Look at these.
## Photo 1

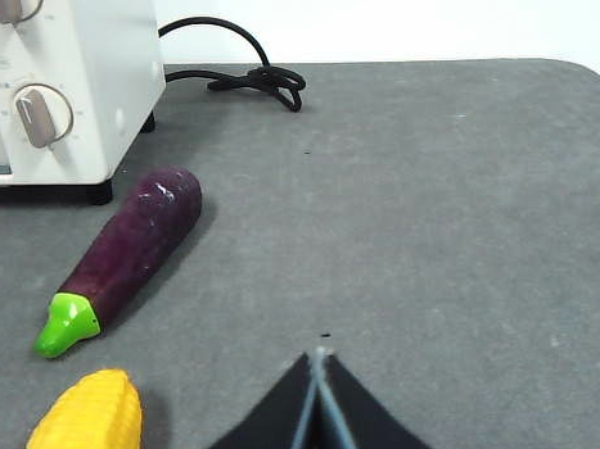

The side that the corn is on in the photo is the left.
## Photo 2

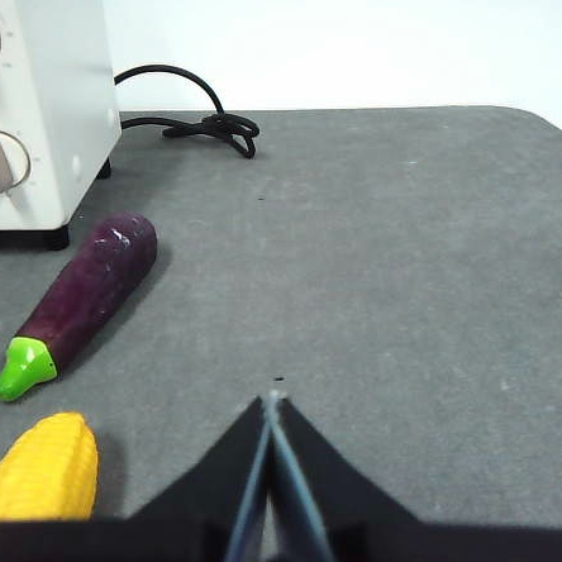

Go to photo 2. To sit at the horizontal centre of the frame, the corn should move right.
